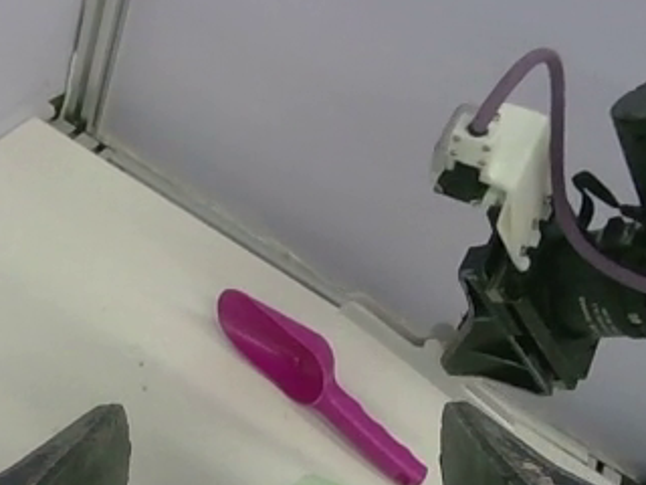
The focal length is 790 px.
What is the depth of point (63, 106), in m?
0.821
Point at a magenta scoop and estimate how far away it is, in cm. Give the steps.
Location: (291, 356)
Edge pixels: (222, 294), (426, 471)
Size in the image = sqrt((426 - 222)**2 + (471 - 294)**2) = 270 px
Physical size ~ 22.8 cm
Distance = focal length * physical size / size in the image = 790 * 22.8 / 270 = 66.7 cm
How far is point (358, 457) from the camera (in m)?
0.671
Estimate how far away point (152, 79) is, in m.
0.787
